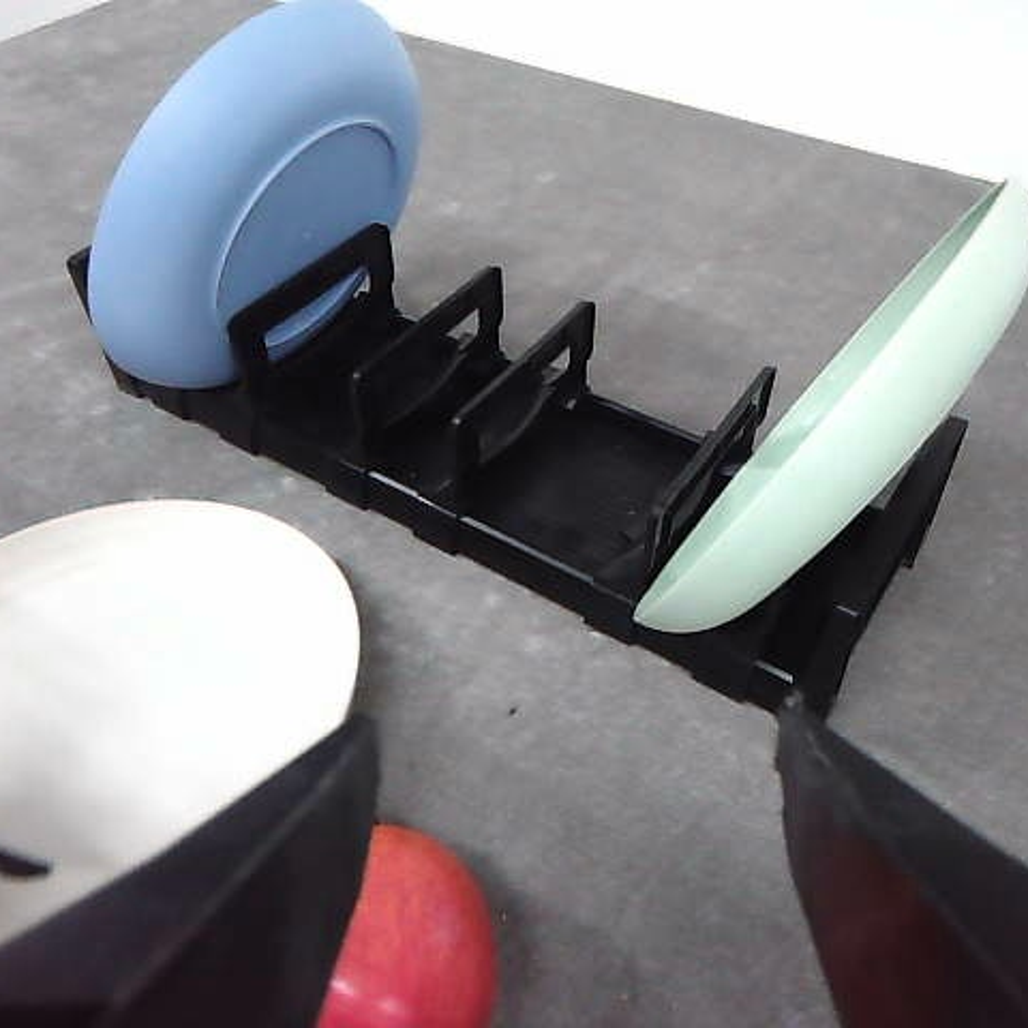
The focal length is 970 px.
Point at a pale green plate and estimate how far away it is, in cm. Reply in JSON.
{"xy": [889, 386], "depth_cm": 26.0}
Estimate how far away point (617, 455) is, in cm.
47.3
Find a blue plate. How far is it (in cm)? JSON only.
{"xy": [275, 150], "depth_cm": 37.6}
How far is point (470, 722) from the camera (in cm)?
37.9
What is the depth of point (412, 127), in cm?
45.8
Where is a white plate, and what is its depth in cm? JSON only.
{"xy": [95, 679], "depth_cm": 38.8}
